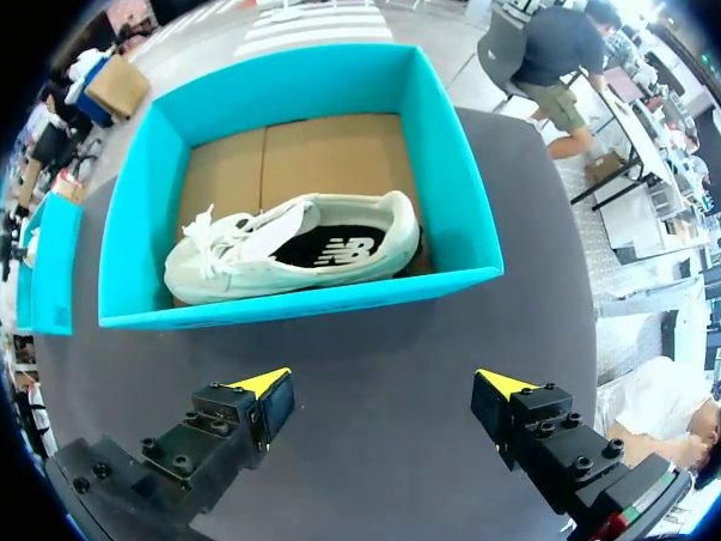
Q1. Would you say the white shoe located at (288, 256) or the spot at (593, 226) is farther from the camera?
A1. The spot at (593, 226).

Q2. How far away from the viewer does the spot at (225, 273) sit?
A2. 19.6 centimetres.

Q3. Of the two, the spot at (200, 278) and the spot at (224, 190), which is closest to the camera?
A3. The spot at (200, 278).

